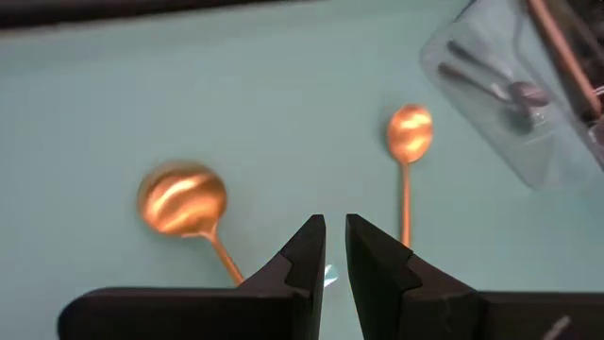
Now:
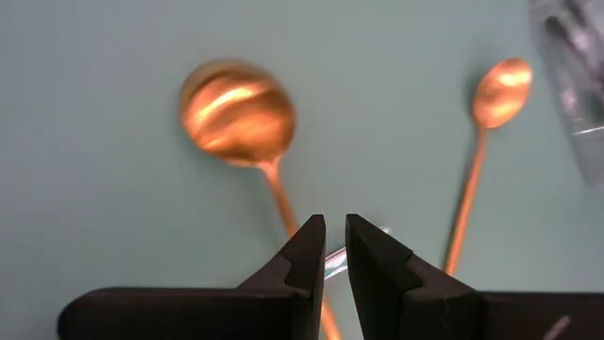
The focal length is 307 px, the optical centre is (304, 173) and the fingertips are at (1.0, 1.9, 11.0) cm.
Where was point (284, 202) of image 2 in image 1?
[227, 259]
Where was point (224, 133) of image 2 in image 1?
[174, 216]
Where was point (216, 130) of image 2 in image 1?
[169, 215]
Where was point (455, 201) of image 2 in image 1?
[396, 228]
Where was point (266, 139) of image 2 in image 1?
[207, 214]
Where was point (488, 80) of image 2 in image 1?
[394, 125]
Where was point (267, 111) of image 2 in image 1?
[206, 195]
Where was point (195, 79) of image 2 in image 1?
[148, 182]
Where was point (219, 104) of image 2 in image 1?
[168, 196]
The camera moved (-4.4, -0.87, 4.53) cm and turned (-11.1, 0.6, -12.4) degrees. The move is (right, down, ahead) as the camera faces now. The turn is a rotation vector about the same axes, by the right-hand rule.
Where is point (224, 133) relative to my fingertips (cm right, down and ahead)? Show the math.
Same point in image 1: (174, 216)
Lens distortion: small
Corrected for the turn = (174, 216) rotated by (11.1, -0.6, 12.4) degrees = (170, 127)
Shift in x = 170 - 224 = -54 px
Pixels from centre = 170 - 304 = -134 px
Depth = (focal length * move right - pixels from centre * move ahead) / shift = (307 * (-4.4) - (-134) * 4.53) / (-54) = (-1350.8 - (-607.02)) / (-54) = -743.78 / (-54) = 13.8 cm
Right of the camera = (x - centre x) * depth / focal length = (224 - 304) * 13.8 / 307 = -3.6 cm
Down from the camera = (y - centre y) * depth / focal length = (133 - 173) * 13.8 / 307 = -1.8 cm
From the fingertips = (right, down, depth) - fingertips = (-3.6, -1.8, 13.8) - (1.0, 1.9, 11.0) = (-4.6, -3.7, 2.8) cm
Between the fingers? no
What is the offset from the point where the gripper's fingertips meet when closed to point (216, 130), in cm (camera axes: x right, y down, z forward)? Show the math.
Same point in image 1: (169, 215)
Lens distortion: small
Corrected for the turn = (169, 215) rotated by (11.1, -0.6, 12.4) degrees = (165, 125)
Shift in x = 165 - 216 = -51 px
Pixels from centre = 165 - 304 = -139 px
Depth = (focal length * move right - pixels from centre * move ahead) / shift = (307 * (-4.4) - (-139) * 4.53) / (-51) = (-1350.8 - (-629.67)) / (-51) = -721.13 / (-51) = 14.1 cm
Right of the camera = (x - centre x) * depth / focal length = (216 - 304) * 14.1 / 307 = -4.0 cm
Down from the camera = (y - centre y) * depth / focal length = (130 - 173) * 14.1 / 307 = -2.0 cm
From the fingertips = (right, down, depth) - fingertips = (-4.0, -2.0, 14.1) - (1.0, 1.9, 11.0) = (-5.0, -3.9, 3.1) cm
Between the fingers? no
